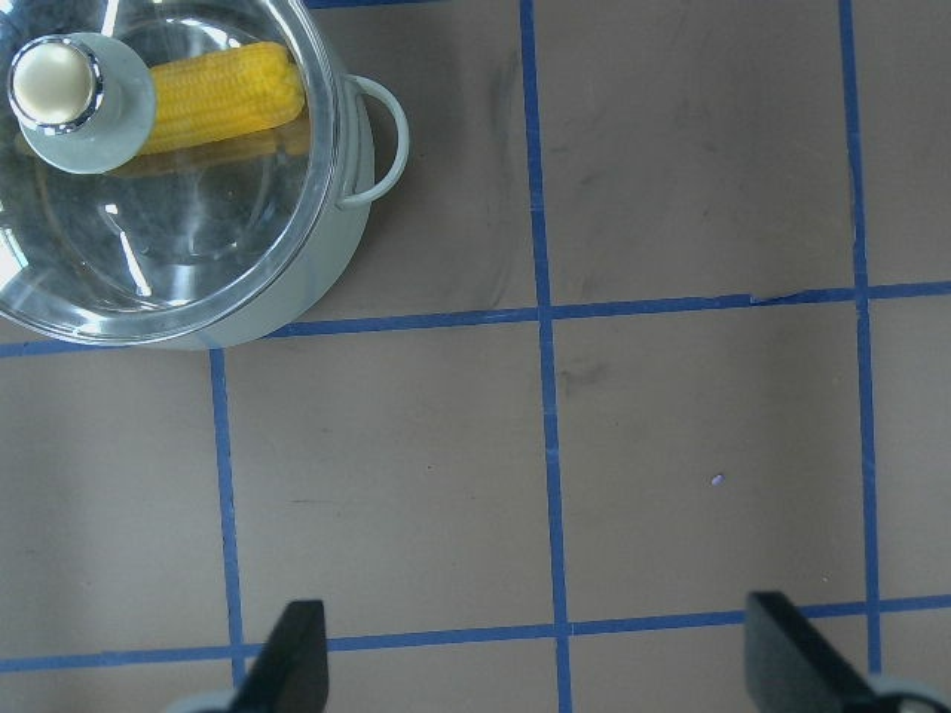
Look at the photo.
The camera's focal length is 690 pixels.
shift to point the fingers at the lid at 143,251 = 23.6 centimetres left, then 10.0 centimetres up
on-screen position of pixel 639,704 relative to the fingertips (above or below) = below
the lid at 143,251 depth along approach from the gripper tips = 30.7 centimetres
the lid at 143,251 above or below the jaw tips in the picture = above
